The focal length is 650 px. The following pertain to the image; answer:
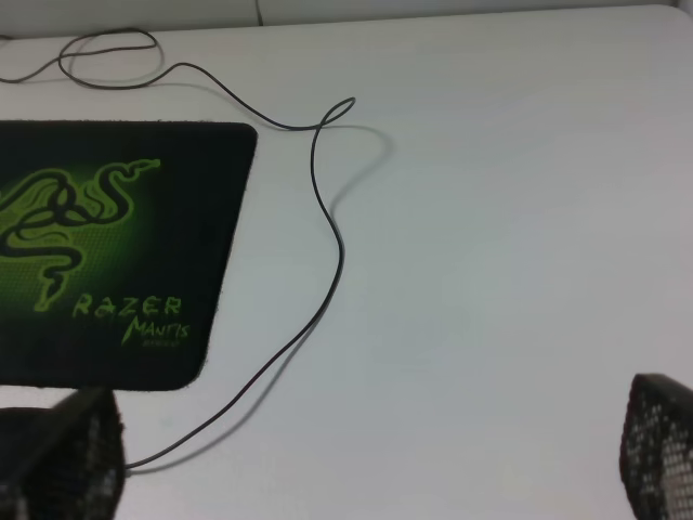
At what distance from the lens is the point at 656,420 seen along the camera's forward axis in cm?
10.8

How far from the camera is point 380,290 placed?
441 mm

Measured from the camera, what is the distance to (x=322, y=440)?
37.9 centimetres

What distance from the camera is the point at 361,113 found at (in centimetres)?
55.8

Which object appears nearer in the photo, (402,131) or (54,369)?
(54,369)

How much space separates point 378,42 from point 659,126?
25.9 cm

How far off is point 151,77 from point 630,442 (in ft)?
1.900

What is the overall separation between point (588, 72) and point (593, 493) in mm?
372

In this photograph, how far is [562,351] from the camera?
403mm

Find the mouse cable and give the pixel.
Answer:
(341,251)

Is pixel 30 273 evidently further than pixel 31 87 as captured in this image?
No

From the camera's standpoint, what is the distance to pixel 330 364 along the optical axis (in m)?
0.409

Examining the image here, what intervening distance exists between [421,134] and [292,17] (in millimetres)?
205

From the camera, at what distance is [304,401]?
39.4 cm

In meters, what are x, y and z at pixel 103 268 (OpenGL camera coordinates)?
(-0.171, -0.003, -0.465)

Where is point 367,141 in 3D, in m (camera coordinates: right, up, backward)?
(0.019, 0.101, -0.535)

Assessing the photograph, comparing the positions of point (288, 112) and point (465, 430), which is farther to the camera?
point (288, 112)

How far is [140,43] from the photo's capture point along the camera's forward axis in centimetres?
64.6
